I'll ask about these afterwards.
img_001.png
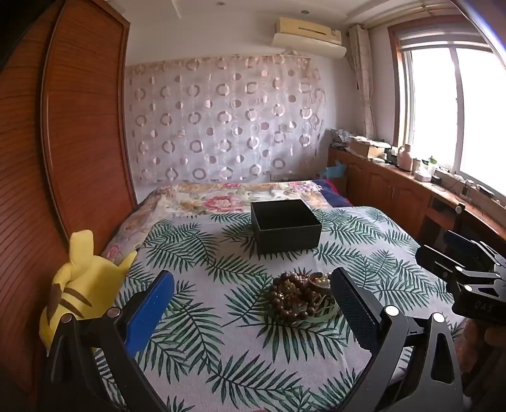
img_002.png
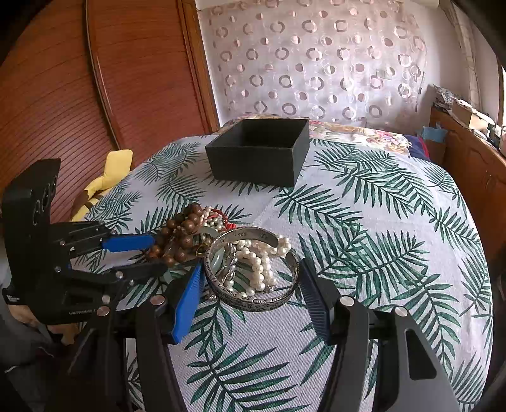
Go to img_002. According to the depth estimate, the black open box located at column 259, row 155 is 24 centimeters from the camera.
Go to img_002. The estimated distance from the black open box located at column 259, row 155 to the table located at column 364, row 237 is 16 centimeters.
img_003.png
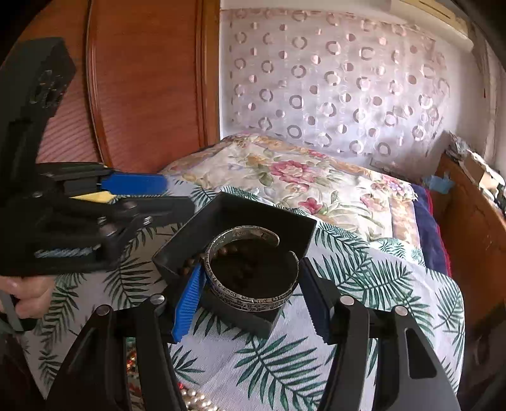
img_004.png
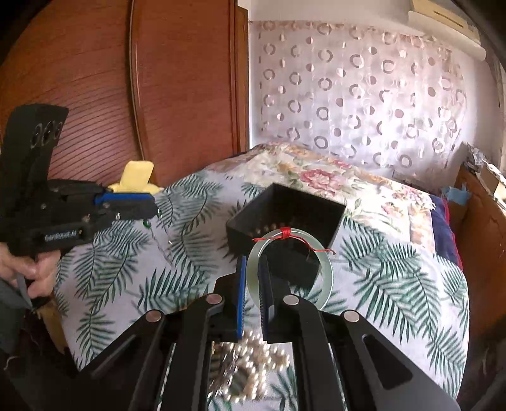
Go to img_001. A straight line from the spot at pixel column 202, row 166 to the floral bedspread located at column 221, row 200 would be 98 centimeters long.
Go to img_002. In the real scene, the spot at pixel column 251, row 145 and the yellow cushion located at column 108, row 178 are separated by 54 centimeters, point to point.
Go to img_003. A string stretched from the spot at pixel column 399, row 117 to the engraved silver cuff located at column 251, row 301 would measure 201 centimeters.
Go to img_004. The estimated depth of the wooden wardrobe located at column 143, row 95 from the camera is 67 centimeters.
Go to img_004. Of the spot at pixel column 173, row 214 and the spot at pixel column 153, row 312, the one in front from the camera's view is the spot at pixel column 153, row 312.
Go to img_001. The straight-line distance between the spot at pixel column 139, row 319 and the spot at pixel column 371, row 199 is 194 centimeters.
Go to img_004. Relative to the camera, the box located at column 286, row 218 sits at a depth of 32 centimeters.
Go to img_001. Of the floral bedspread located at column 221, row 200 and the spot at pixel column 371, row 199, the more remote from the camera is the spot at pixel column 371, row 199.
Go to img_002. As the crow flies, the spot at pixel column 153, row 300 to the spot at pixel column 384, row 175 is 32 centimeters.
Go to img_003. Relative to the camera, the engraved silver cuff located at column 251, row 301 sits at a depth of 9 centimeters.
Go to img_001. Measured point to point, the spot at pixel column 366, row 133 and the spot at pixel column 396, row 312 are 237 centimeters apart.
